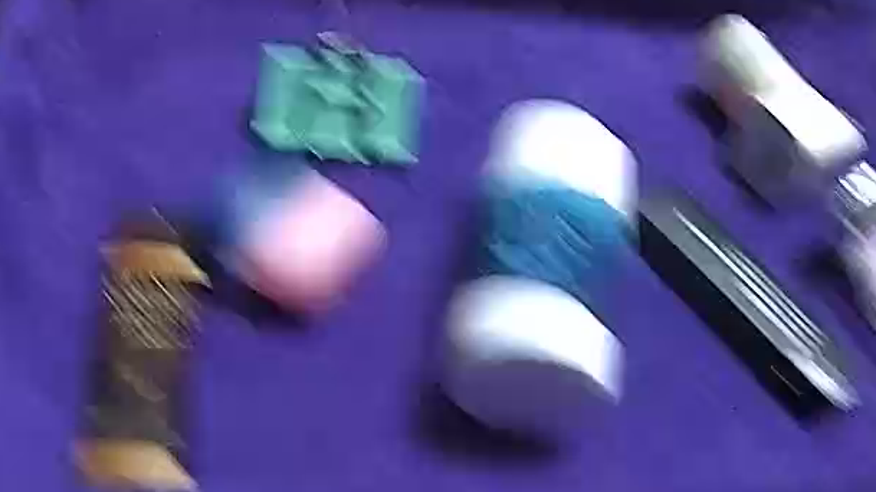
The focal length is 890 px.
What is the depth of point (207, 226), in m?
0.203
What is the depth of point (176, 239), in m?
0.207
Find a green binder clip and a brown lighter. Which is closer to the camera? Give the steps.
Green binder clip: pixel (337, 102), depth ~ 23.9 cm
Brown lighter: pixel (143, 354), depth ~ 18.7 cm
Compare the depths: 18.7 < 23.9
Answer: brown lighter
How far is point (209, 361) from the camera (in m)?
0.201
